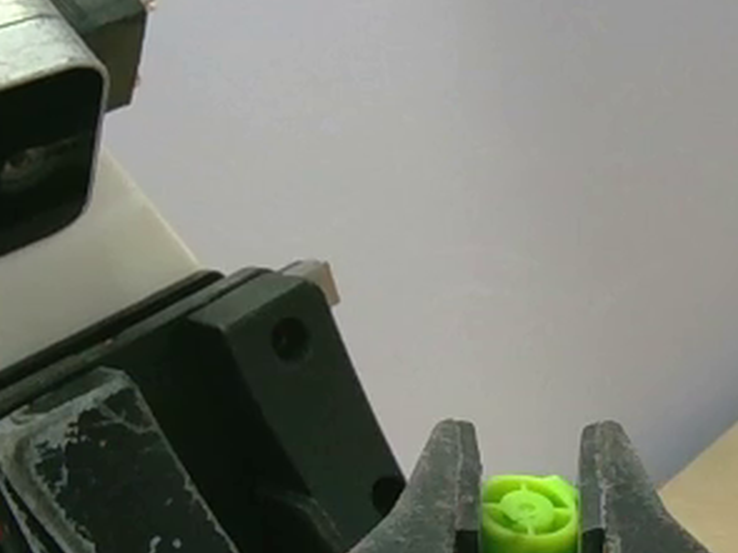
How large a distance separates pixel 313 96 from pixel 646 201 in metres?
0.247

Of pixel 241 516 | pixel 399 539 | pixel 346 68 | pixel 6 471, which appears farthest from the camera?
pixel 346 68

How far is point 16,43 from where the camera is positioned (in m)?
0.156

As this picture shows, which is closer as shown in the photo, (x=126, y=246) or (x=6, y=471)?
(x=6, y=471)

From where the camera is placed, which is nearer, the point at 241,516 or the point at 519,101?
the point at 241,516

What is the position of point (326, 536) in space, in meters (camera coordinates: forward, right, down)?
(0.180, -0.007, 0.043)

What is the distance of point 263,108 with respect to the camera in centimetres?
68.2

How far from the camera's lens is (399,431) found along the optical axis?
2.447ft

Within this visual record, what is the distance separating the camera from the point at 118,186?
0.193 metres

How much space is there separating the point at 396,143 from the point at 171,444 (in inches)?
21.23

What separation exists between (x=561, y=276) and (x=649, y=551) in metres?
0.669

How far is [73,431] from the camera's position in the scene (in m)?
0.165

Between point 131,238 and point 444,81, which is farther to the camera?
point 444,81

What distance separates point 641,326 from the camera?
77.5cm

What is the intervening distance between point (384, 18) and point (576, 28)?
13.2 centimetres

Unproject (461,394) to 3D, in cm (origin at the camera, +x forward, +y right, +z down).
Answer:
(75.0, 6.6, 8.2)

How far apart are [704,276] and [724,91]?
0.445 feet

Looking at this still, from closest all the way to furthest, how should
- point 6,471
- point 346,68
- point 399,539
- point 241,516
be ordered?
point 399,539 < point 6,471 < point 241,516 < point 346,68

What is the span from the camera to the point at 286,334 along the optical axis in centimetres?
19.0

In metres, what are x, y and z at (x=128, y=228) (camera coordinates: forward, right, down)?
(0.194, -0.040, -0.008)

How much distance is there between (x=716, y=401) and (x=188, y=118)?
43.5 centimetres

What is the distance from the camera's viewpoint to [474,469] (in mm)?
121

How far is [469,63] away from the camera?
2.324 ft
